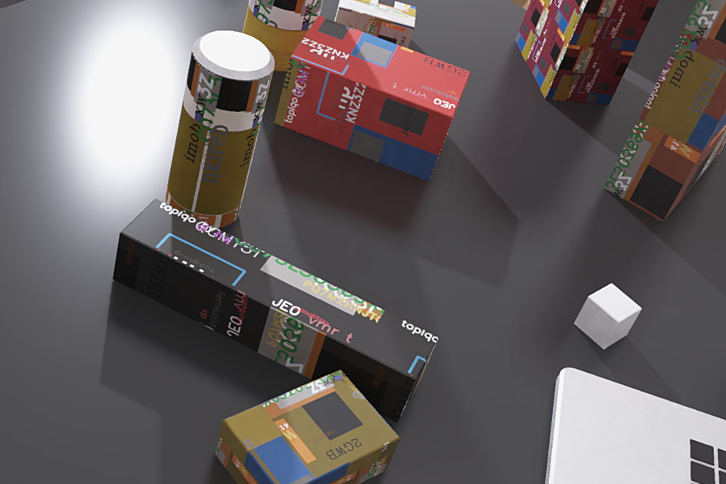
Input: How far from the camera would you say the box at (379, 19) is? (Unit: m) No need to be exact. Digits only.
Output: 1.01
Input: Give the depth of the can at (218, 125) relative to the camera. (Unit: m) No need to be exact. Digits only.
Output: 0.73
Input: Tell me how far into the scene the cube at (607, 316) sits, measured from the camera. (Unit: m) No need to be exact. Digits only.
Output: 0.79
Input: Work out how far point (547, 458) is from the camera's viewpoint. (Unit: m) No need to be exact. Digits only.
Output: 0.71
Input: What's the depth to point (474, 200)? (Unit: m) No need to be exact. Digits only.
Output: 0.90
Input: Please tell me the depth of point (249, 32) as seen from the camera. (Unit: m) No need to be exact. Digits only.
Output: 0.95
